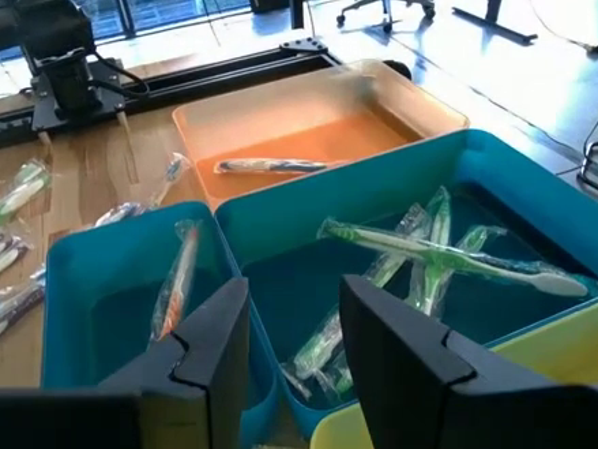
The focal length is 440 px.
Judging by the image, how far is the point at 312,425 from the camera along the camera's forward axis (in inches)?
8.87

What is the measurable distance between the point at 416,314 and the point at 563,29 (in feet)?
11.186

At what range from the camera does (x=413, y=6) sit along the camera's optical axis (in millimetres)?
3343

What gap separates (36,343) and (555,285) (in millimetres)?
383

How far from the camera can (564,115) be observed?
2111 mm

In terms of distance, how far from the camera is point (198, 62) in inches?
27.85

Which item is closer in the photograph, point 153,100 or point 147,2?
point 153,100

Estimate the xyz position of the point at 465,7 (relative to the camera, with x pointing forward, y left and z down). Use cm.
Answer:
(320.7, -117.8, -154.7)

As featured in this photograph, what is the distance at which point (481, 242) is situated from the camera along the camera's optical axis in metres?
0.364

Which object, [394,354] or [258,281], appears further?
[258,281]

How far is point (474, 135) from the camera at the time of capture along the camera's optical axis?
15.88 inches

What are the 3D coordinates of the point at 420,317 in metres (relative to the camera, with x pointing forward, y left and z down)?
(0.082, -0.022, 0.017)

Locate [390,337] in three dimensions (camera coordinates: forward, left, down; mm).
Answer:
(76, -15, 19)

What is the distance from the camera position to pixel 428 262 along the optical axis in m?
0.344

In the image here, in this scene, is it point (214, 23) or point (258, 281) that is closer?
point (258, 281)

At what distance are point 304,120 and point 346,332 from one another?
466 mm

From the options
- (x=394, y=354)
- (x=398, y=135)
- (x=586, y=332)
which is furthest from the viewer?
(x=398, y=135)

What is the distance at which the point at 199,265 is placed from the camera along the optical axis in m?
0.353

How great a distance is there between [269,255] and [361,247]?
3.14 inches

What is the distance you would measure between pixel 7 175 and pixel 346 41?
2827 millimetres

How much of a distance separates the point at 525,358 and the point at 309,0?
3.699 m

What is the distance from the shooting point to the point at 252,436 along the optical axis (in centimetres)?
24.6

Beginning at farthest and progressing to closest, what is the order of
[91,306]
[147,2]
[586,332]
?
[147,2], [91,306], [586,332]
